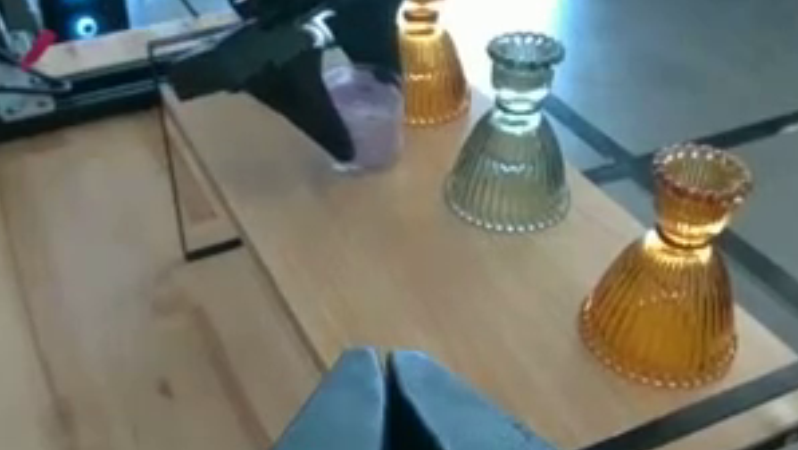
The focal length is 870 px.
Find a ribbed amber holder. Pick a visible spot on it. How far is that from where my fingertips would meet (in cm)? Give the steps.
Where the fingertips would meet: at (397, 402), depth ≈ 10.9 cm
Ribbed amber holder: at (657, 325), depth ≈ 36.6 cm
Ahead = object depth − fingertip depth = 36.6 − 10.9 = 25.7 cm
Right of the fingertips ≈ 13.5 cm
Down from the fingertips ≈ 1.1 cm
Straight-line distance = √(ahead² + right² + down²) = √(25.7² + 13.5² + 1.1²) = 29.1 cm
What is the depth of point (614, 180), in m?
2.202
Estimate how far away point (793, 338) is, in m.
1.771
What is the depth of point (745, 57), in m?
2.688
